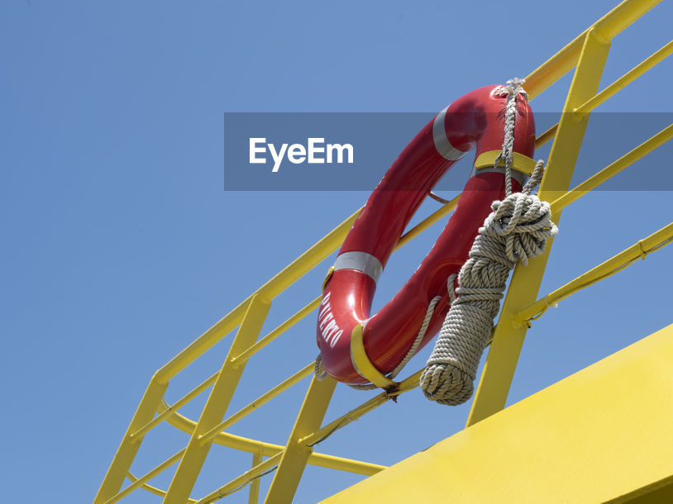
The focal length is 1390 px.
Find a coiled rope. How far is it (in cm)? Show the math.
Position in the image: (487, 274)
Opposite edges: (446, 401), (522, 81)
Size in the image = sqrt((522 - 446)**2 + (401 - 81)**2) = 329 px
Physical size ~ 68.0 cm
Depth = focal length * physical size / size in the image = 1390 * 68.0 / 329 = 287.3 cm
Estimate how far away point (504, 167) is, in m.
3.19
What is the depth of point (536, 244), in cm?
283.5
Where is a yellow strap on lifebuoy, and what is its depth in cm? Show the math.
Position in the image: (365, 361)
Opposite edges: (351, 331), (382, 387)
Size in the image = sqrt((382 - 351)**2 + (387 - 331)**2) = 64 px
Physical size ~ 15.0 cm
Depth = focal length * physical size / size in the image = 1390 * 15.0 / 64 = 325.8 cm
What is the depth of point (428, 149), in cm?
370.2
